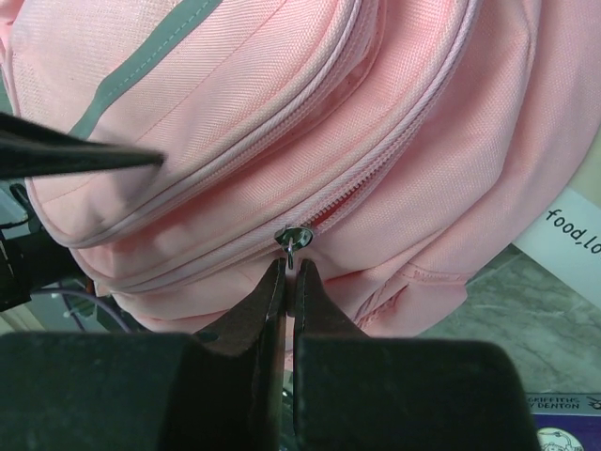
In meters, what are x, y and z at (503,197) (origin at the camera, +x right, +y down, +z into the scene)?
(0.081, -0.011, 0.151)

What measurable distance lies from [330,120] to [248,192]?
3.8cm

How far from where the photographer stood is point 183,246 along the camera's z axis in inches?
6.01

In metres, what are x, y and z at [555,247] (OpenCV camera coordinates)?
(0.133, 0.013, 0.197)

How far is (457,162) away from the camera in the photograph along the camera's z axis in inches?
4.83

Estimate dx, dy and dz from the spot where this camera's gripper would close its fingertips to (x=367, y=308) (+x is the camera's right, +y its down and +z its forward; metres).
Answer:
(0.033, 0.021, 0.023)

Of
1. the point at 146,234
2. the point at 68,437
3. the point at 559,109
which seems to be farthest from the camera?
the point at 146,234

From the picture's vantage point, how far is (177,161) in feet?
0.427

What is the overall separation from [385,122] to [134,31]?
102mm

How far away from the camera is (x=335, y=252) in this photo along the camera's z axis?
142 mm

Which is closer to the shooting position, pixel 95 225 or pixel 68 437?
pixel 68 437

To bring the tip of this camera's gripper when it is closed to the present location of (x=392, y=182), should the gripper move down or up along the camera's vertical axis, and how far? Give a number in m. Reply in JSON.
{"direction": "up", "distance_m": 0.032}

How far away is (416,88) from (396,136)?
14 mm

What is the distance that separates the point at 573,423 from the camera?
0.200m

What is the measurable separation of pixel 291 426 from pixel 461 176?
0.095m

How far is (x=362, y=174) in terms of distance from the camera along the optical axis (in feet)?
0.381

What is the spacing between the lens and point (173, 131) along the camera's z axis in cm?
13.2

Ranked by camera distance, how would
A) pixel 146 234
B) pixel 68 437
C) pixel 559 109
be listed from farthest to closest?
pixel 146 234
pixel 559 109
pixel 68 437

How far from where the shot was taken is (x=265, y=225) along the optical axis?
0.130 m

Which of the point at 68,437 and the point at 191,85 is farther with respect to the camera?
the point at 191,85

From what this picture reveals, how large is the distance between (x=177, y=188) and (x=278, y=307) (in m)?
0.065

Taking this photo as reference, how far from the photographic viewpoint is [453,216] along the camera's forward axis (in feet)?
0.446

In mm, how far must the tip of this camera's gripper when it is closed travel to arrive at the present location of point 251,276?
22

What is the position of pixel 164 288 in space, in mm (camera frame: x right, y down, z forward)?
(-68, 31, 176)

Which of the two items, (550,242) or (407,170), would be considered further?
(550,242)

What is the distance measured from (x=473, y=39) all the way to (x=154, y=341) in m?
0.125

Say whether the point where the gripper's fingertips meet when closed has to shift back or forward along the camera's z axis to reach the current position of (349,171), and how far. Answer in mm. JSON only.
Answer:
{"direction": "back", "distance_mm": 34}
